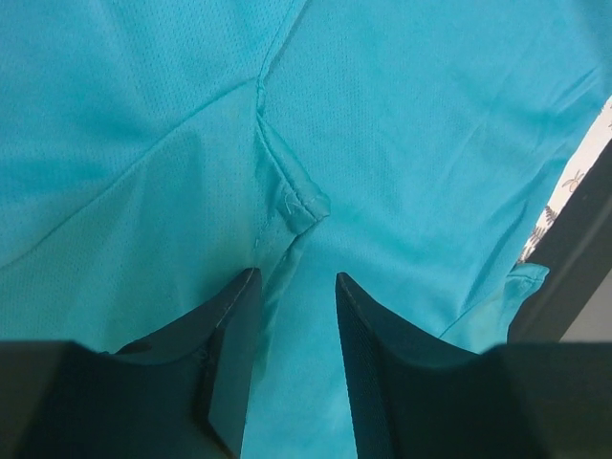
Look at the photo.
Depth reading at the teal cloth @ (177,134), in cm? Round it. Approximately 14 centimeters.
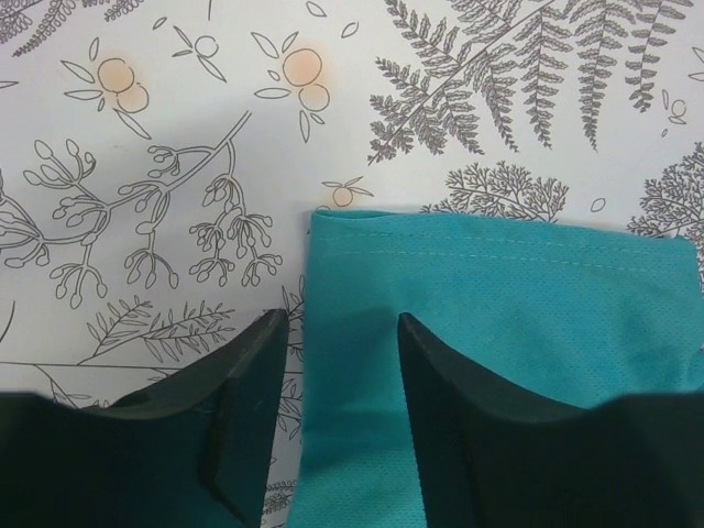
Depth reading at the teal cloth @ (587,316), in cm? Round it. Approximately 16 centimeters.
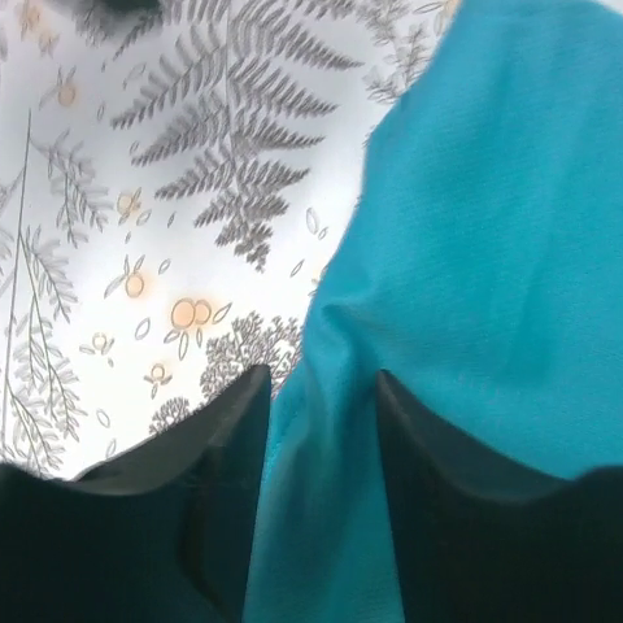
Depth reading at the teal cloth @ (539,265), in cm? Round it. Approximately 14 centimeters.
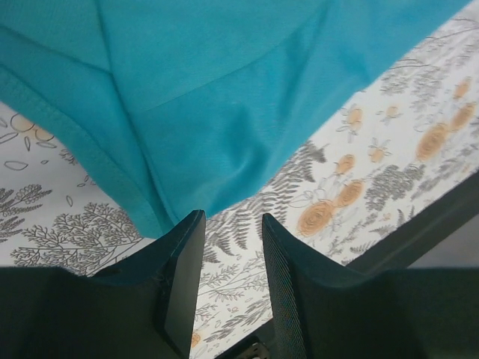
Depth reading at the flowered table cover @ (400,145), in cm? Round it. Approximately 27 centimeters.
